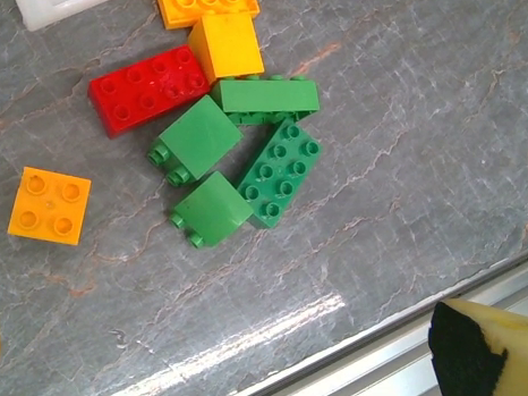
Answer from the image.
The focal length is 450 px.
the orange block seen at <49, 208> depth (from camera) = 20.6 cm
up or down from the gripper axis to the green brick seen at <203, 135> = down
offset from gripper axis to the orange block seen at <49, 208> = 7.5 cm left; 3.8 cm down
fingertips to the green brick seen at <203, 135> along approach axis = 15.7 cm
